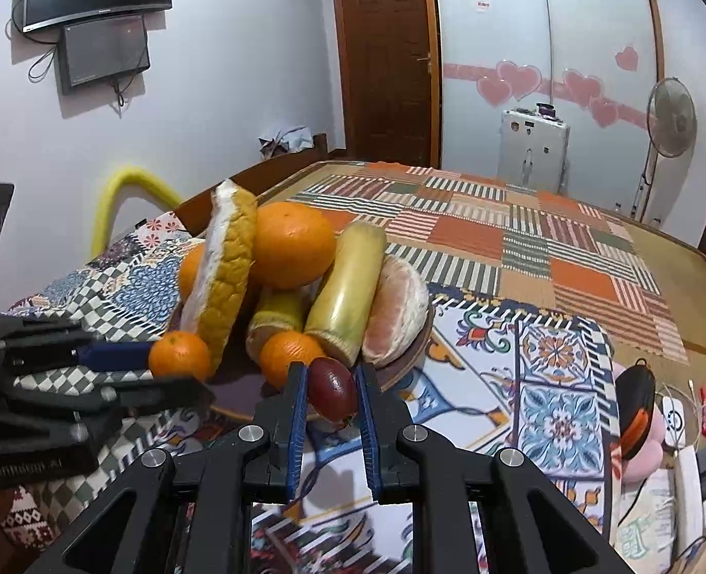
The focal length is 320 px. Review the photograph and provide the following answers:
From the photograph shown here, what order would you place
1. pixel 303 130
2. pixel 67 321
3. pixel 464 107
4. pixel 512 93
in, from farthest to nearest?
1. pixel 303 130
2. pixel 464 107
3. pixel 512 93
4. pixel 67 321

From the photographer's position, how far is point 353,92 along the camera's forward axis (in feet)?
7.769

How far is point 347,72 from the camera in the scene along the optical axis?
2.264 m

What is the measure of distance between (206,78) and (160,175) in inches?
23.01

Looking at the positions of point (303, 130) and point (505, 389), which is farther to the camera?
point (303, 130)

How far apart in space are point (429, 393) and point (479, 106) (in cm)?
197.0

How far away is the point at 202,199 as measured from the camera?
2.531 feet

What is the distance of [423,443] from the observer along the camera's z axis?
0.240 feet

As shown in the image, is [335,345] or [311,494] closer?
[311,494]

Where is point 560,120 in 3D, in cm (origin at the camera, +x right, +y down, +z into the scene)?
(109.4, -85.9, 121.8)

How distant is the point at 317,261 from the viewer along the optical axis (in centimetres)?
18.9

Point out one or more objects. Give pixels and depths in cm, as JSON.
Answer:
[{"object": "dark red fruit", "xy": [332, 387], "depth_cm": 10.9}]

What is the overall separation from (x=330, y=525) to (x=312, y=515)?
0.41 inches

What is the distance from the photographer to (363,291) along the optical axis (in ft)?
0.653

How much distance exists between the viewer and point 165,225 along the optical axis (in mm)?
662

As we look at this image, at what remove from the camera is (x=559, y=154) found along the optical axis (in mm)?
1225

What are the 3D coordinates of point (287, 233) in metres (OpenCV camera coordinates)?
(-0.038, -0.031, 0.180)

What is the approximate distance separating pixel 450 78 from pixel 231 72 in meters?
1.287
